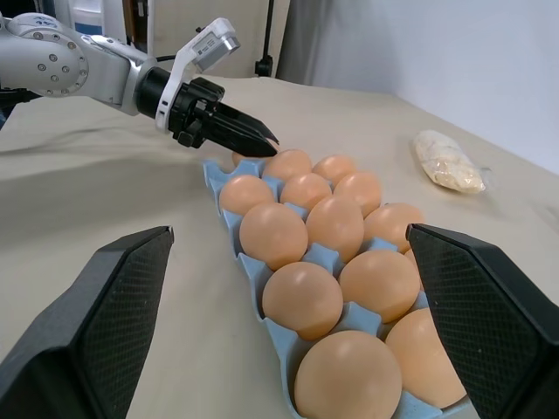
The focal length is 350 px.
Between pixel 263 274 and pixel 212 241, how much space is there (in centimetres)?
8.0

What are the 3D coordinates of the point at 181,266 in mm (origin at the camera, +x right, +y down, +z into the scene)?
(-66, 41, 243)

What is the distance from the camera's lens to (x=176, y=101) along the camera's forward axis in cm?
31.1

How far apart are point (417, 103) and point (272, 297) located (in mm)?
818

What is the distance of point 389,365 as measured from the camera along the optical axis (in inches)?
5.99

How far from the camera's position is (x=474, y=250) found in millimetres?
74

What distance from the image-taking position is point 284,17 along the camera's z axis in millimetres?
1074

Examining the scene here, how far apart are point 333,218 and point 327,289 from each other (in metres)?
0.065

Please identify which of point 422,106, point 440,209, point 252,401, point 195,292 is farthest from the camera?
point 422,106

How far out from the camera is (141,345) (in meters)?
0.078

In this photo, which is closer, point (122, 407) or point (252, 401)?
point (122, 407)

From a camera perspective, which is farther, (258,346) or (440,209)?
(440,209)

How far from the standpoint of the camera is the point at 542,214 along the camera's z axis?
41.6 cm

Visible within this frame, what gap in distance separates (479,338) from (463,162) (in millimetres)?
419

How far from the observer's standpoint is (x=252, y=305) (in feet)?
0.733

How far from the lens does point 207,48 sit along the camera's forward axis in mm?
308

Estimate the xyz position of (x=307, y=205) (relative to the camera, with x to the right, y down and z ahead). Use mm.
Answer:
(25, -2, 269)

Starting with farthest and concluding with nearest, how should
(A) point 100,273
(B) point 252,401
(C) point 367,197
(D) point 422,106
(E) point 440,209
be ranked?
(D) point 422,106 → (E) point 440,209 → (C) point 367,197 → (B) point 252,401 → (A) point 100,273

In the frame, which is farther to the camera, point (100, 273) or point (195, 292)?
point (195, 292)

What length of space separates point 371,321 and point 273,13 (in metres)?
1.091

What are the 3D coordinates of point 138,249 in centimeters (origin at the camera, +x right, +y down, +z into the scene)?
(-3.1, 1.0, 7.9)

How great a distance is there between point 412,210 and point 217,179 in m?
0.163

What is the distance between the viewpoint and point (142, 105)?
32.3cm
